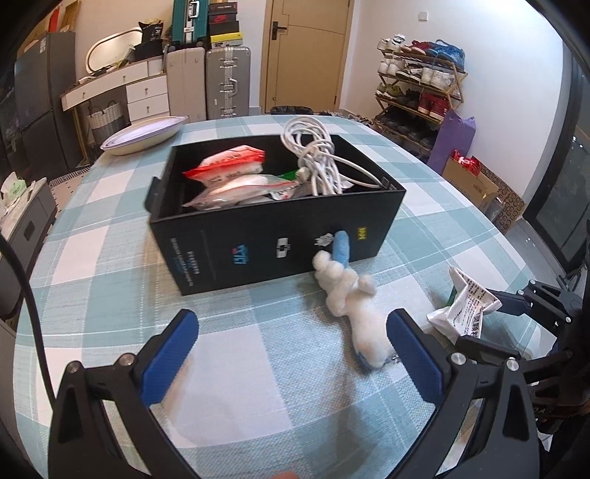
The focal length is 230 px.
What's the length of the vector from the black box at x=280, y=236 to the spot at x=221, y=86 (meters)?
I'd say 1.803 meters.
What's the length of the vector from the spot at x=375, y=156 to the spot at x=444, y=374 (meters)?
I'd say 0.414 meters.
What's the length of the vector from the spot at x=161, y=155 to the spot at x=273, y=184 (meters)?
I'd say 0.303 meters.
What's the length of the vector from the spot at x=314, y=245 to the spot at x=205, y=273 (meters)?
I'd say 0.080 meters.
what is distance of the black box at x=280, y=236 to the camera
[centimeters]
Depth: 14.6 centimeters.
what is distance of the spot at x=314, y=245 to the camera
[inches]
It's 6.5 inches away.
